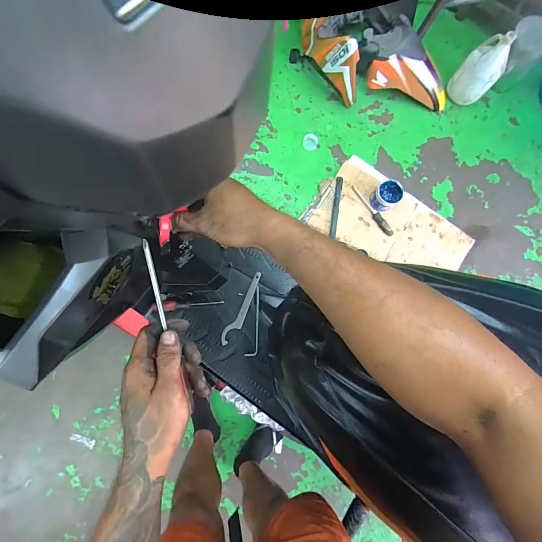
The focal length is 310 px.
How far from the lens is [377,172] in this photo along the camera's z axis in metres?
1.290

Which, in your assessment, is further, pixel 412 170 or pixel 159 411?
pixel 412 170

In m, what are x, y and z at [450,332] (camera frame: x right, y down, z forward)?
(0.130, 0.044, 0.225)

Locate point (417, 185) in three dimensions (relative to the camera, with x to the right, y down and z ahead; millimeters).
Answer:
(631, -368, 1339)

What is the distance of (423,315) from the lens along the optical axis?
0.236 metres

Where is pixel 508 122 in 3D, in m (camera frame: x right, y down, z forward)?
(1.032, -0.644, 1.350)

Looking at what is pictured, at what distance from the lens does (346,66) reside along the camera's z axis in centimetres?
112.6

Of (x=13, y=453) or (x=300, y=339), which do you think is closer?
(x=300, y=339)

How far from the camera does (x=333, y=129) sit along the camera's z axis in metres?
1.328

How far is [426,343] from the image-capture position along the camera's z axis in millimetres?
229

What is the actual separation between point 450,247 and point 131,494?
1357 millimetres

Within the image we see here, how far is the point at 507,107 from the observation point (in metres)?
1.362

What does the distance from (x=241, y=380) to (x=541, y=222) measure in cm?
144.6

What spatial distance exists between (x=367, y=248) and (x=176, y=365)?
1.070m

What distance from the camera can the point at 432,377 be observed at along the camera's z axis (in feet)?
0.745

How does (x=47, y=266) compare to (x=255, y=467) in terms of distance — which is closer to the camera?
(x=47, y=266)

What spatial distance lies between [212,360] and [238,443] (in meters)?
0.594

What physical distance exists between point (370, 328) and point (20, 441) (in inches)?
55.89

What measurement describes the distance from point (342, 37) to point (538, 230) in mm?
1131

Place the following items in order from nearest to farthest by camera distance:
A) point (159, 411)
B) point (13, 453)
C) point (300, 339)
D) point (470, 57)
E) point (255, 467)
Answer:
point (159, 411)
point (300, 339)
point (255, 467)
point (13, 453)
point (470, 57)

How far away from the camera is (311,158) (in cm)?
130.9

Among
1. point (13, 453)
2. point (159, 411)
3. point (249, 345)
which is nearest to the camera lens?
point (159, 411)

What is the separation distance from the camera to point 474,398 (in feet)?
0.706
